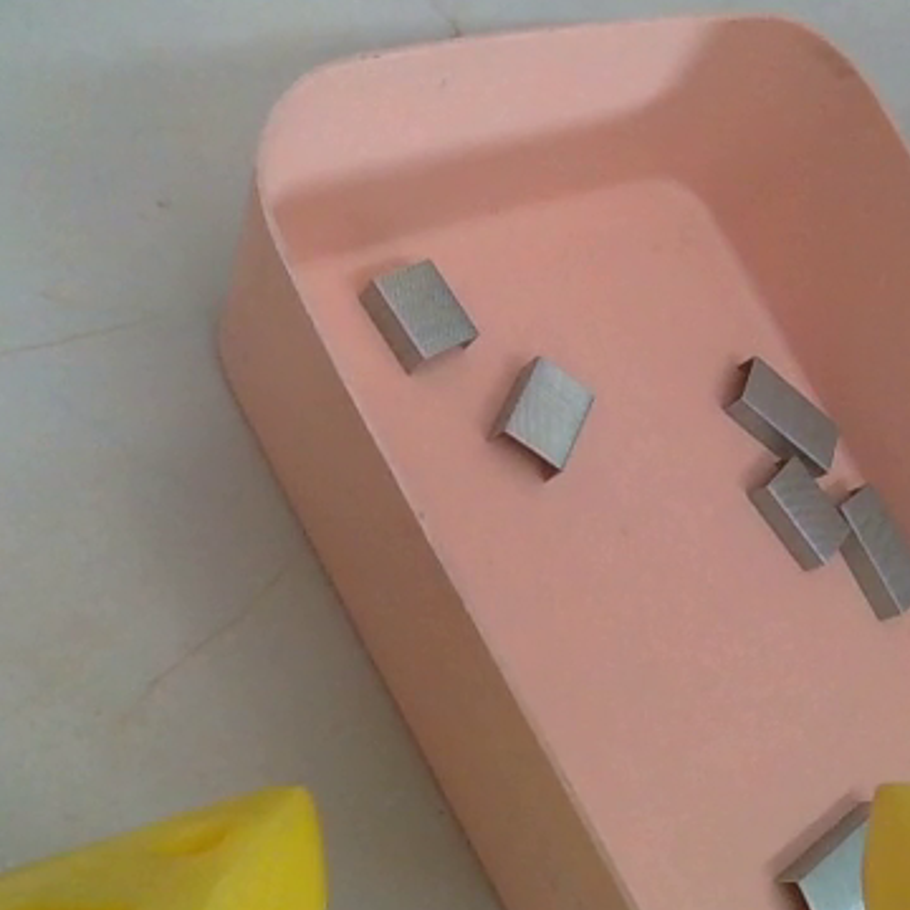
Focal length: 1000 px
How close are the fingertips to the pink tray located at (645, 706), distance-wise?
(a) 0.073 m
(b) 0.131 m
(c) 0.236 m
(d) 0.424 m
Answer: a
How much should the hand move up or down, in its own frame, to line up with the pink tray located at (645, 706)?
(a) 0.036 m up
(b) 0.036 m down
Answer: b
